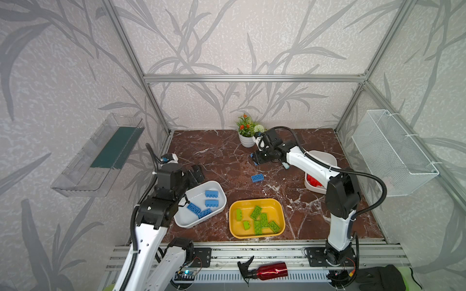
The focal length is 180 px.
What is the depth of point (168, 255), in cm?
59.6
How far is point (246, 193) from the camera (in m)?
0.94
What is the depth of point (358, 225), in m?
0.83
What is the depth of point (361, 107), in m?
1.03
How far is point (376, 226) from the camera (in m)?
0.83
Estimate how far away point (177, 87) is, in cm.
101.9
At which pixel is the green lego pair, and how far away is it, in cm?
(263, 222), 82.1 cm
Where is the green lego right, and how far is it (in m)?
(255, 214), 0.845 m
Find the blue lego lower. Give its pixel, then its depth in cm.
(209, 202), 91.6 cm
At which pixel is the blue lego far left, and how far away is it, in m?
(200, 213), 0.857 m
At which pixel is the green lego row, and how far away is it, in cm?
(246, 226), 80.6 cm
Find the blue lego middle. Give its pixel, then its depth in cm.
(209, 193), 90.7 cm
